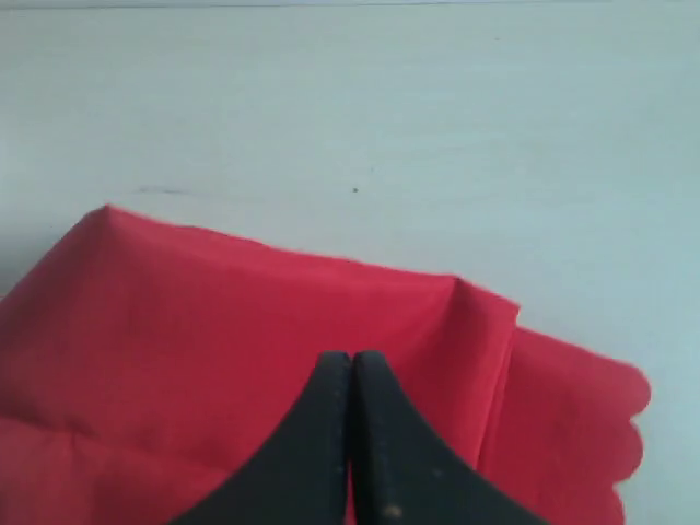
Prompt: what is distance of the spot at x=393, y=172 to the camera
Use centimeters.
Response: About 33.6 centimeters from the camera.

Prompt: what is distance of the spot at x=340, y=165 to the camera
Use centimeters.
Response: About 33.5 centimeters from the camera.

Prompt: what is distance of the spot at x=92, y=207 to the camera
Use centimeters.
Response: About 31.7 centimeters from the camera.

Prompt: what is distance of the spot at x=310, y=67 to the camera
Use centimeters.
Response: About 35.6 centimeters from the camera.

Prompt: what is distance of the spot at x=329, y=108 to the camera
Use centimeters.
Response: About 34.7 centimeters from the camera.

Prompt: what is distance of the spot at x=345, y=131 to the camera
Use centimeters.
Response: About 34.3 centimeters from the camera.

